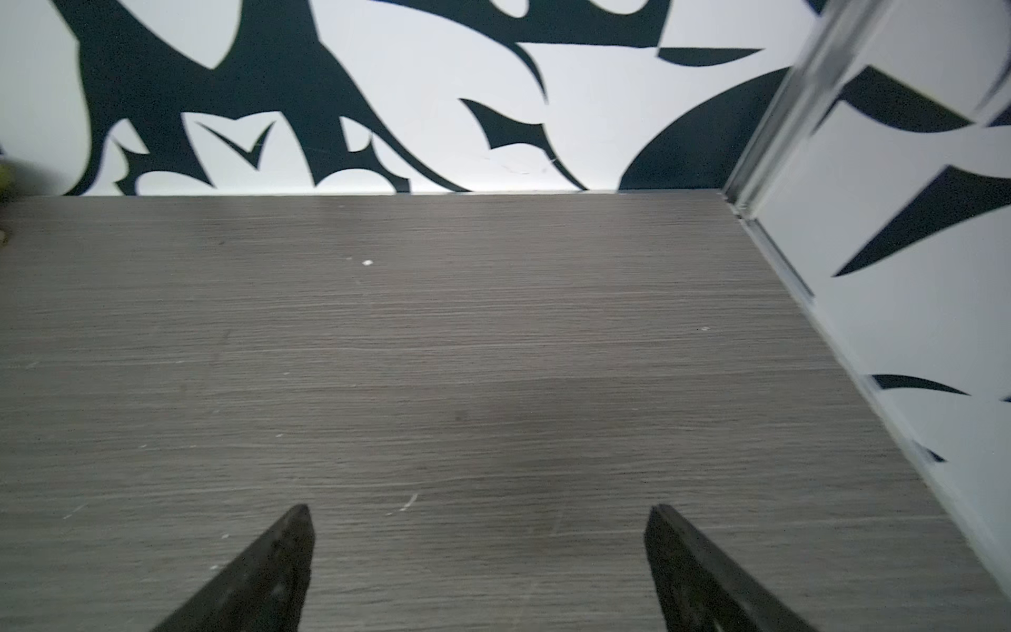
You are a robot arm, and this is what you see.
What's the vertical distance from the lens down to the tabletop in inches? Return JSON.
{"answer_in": 9.2}

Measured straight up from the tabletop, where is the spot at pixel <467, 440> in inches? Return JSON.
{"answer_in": 0.0}

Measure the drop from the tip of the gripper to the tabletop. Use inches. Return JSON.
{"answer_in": 5.1}

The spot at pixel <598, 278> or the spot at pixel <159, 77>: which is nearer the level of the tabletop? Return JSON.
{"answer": "spot at pixel <598, 278>"}

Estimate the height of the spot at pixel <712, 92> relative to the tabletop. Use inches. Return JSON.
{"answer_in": 3.5}

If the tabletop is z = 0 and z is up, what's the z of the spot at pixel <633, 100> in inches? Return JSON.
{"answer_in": 3.2}

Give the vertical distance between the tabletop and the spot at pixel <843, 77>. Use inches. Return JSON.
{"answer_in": 4.5}

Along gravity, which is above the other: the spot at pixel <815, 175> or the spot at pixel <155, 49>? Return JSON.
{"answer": "spot at pixel <155, 49>"}

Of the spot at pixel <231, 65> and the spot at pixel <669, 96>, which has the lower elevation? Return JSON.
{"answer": "spot at pixel <669, 96>"}

